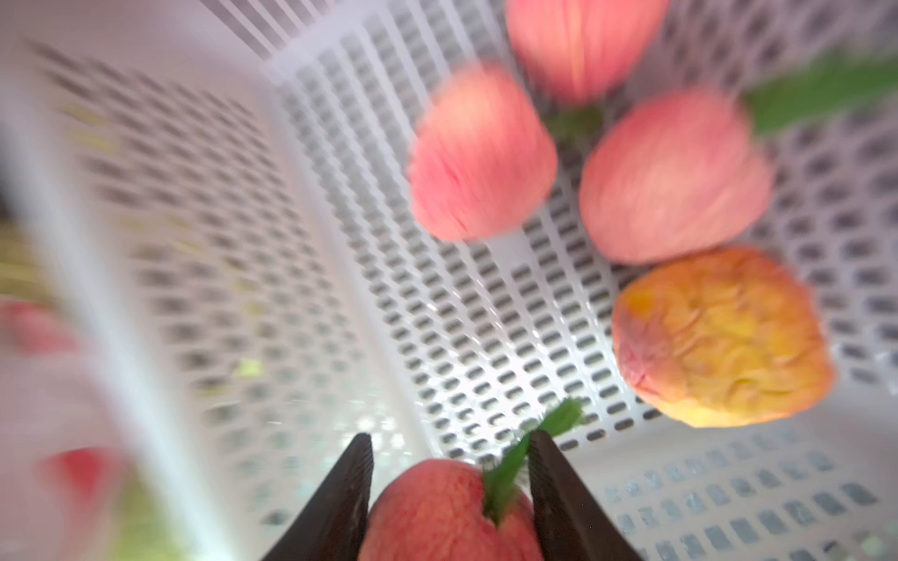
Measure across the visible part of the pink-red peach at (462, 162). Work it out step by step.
Physical size ~ 5.8 cm
Endpoints: (410, 193), (539, 119)
Size in pixels = sqrt((539 - 410)**2 + (193 - 119)**2) = 149 px
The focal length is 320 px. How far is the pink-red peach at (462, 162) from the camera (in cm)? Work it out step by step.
Distance from the camera = focal length * physical size / size in pixels = 320 * 5.8 / 149 = 12.5 cm
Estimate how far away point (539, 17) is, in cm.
11.7
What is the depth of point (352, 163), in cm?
18.8
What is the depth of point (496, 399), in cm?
18.9
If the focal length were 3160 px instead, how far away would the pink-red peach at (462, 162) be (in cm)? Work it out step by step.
Distance from the camera = focal length * physical size / size in pixels = 3160 * 5.8 / 149 = 123.0 cm
